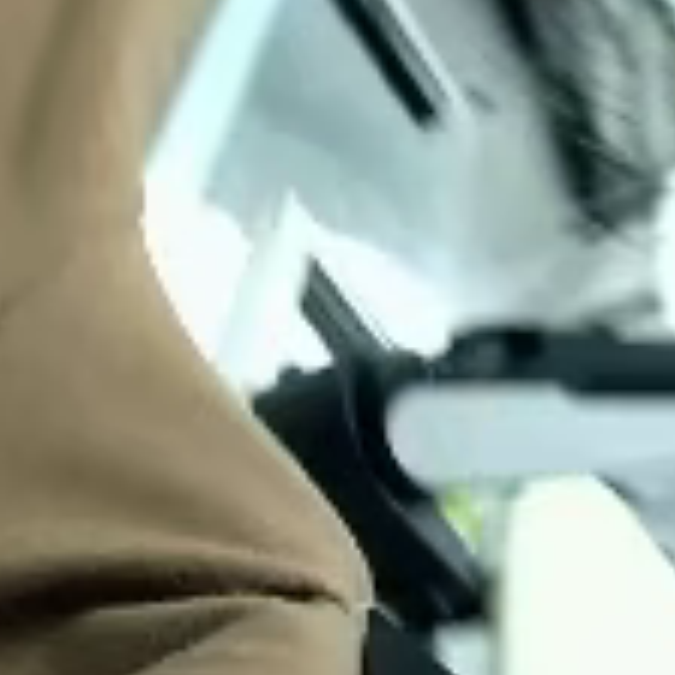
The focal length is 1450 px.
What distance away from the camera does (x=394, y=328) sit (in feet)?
3.32

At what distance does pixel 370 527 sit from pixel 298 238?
0.22 meters

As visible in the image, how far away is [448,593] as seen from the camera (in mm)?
788

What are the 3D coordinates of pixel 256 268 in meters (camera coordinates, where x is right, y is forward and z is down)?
(-0.047, 0.840, -0.040)

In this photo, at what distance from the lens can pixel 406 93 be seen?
3.803 ft

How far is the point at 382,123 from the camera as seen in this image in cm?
110.6

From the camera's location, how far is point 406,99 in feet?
3.80

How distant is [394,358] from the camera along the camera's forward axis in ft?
2.41

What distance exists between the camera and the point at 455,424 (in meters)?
0.71

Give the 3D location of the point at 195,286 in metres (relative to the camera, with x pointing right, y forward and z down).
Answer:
(-0.079, 0.817, -0.029)

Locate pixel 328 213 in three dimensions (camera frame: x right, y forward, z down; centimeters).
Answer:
(-0.6, 98.5, -8.3)

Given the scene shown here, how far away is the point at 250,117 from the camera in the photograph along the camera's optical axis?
0.93 metres

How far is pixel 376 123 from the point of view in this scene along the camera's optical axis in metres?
1.10
